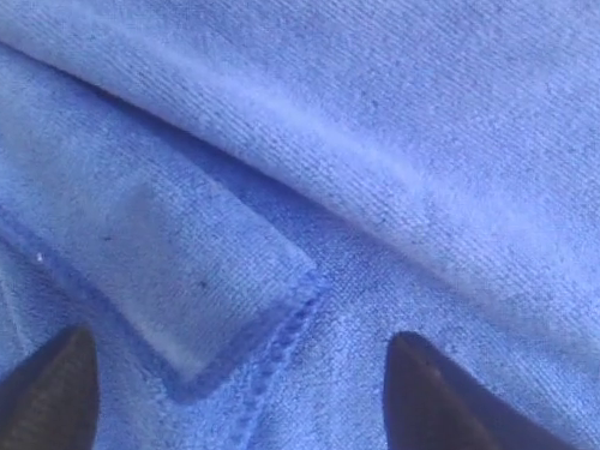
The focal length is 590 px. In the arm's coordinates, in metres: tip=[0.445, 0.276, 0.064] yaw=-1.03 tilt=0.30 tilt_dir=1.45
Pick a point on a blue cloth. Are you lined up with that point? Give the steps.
Blue cloth: at (258, 165)
Where the gripper would land: (263, 350)
Offset right in the image ≈ -0.005 m
Offset up in the image ≈ 0.043 m
Image right, in the arm's axes = (cos(yaw), sin(yaw)) = (cos(-1.03), sin(-1.03)) = (0.515, -0.857)
Image up, in the arm's axes = (-sin(yaw), cos(yaw)) = (0.857, 0.515)
Move = offset right × image right + offset up × image up = -0.005 × (0.515, -0.857) + 0.043 × (0.857, 0.515) = (0.034, 0.026) m
Goal = tip + move = (0.445, 0.276) + (0.034, 0.026) = (0.479, 0.302) m
Distance to move = √(0.034² + 0.026²) = 0.043 m
Lined up (within 0.02 m)? 0.043 ≥ 0.02, so no
